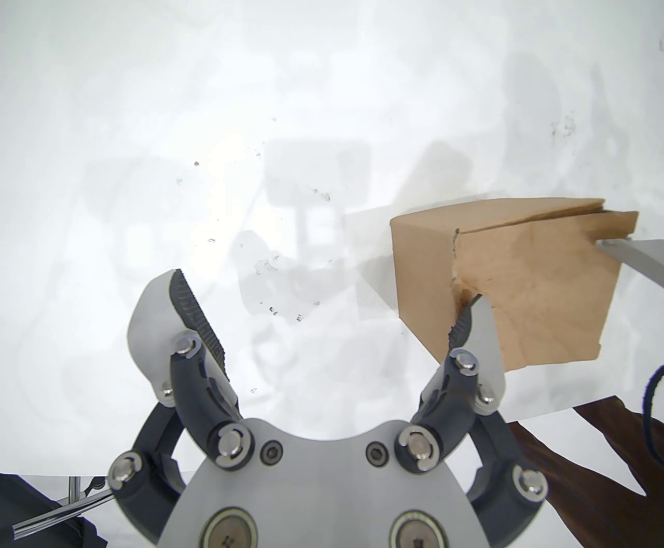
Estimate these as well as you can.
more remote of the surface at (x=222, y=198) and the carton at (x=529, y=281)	The surface at (x=222, y=198)
